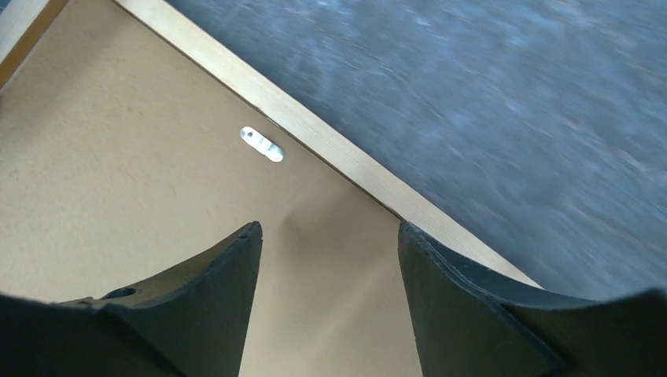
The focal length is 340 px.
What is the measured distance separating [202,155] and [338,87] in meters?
0.082

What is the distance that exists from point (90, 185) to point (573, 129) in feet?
0.861

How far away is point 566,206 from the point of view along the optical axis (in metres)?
0.186

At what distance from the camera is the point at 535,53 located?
185 mm

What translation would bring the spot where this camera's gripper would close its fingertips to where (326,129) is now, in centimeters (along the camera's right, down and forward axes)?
(-0.2, -4.8, 2.6)

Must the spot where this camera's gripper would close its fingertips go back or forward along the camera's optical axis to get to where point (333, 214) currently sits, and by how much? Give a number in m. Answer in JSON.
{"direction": "forward", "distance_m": 0.030}

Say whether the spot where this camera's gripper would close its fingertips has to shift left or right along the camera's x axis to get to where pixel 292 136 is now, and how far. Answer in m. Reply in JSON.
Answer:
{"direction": "left", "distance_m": 0.020}

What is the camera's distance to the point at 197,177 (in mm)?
179

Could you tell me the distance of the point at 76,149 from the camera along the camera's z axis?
17.9 centimetres

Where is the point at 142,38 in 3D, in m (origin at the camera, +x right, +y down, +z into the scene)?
(-0.101, -0.081, 0.180)

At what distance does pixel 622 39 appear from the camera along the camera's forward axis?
0.606 feet

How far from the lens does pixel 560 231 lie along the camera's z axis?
18.6cm

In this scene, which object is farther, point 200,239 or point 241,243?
point 200,239

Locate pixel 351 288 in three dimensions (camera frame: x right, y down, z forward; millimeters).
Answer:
(10, 52, 177)

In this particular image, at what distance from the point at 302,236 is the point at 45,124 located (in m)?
0.150

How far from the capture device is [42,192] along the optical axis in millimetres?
178

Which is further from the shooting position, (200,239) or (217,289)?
(200,239)

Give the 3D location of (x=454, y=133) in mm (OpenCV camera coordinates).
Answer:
(67, -31, 186)

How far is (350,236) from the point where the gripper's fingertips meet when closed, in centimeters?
3.2

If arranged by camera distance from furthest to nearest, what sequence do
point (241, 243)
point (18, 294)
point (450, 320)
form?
point (18, 294)
point (241, 243)
point (450, 320)

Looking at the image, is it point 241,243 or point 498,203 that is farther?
point 498,203

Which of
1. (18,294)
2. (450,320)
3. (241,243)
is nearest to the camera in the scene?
(450,320)

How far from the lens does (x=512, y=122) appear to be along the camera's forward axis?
0.609 ft

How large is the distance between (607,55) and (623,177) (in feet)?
0.223

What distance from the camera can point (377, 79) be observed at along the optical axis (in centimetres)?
18.6

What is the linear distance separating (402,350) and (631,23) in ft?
0.713

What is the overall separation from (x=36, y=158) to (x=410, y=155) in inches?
7.88
